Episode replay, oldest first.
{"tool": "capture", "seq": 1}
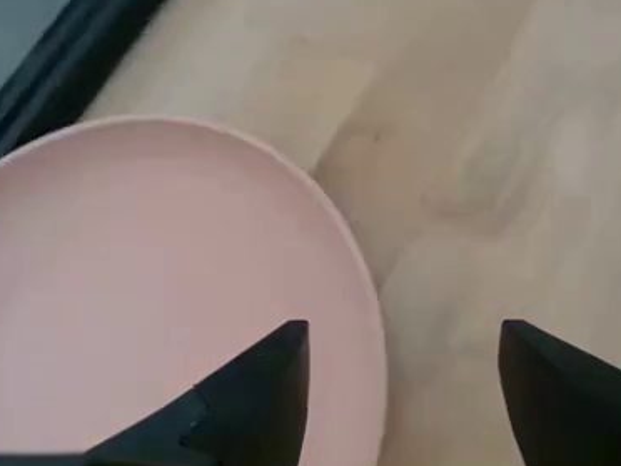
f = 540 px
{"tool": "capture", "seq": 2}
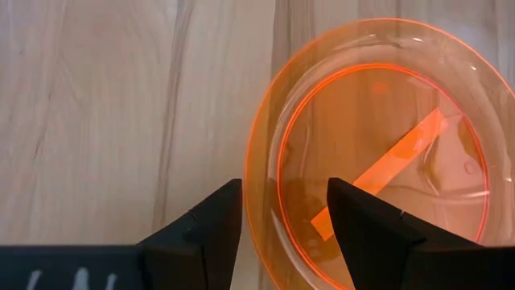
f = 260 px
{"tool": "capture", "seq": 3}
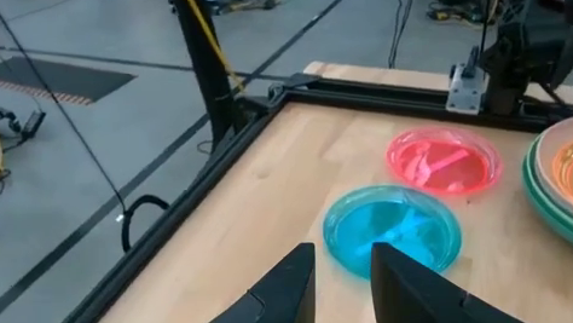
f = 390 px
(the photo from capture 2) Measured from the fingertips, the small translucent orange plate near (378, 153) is 5 centimetres away.
